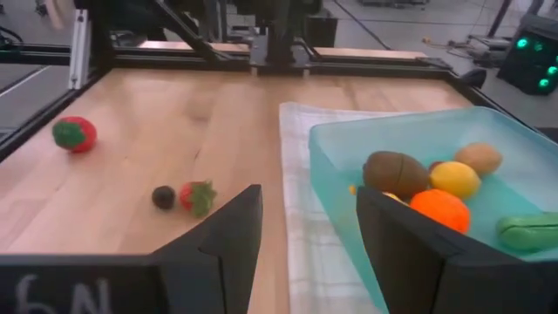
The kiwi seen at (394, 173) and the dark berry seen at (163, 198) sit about two hundred thirty-seven millimetres from each other.
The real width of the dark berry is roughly twenty-three millimetres.
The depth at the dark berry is two hundred eighty-six millimetres.
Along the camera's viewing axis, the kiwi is two hundred eighty-five millimetres out.
